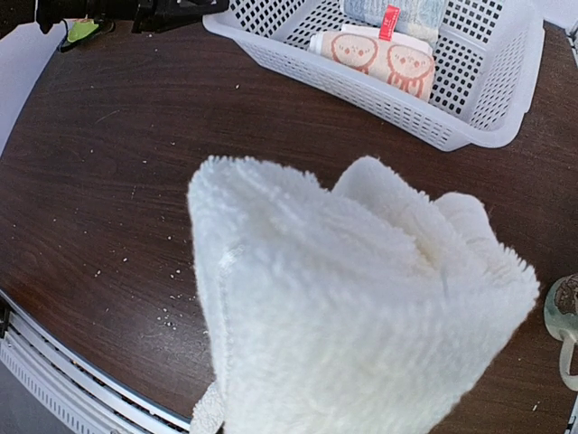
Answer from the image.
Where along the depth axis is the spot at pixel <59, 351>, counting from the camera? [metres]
0.333 metres, roughly.
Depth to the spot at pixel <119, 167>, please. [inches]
It's roughly 15.1 inches from the lens.
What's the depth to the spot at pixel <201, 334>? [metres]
The depth is 0.307 metres.
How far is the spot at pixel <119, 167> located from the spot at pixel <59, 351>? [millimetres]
Just about 294 millimetres.
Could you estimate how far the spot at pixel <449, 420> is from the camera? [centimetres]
It's 24.1 centimetres away.
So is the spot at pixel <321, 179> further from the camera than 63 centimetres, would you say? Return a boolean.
False
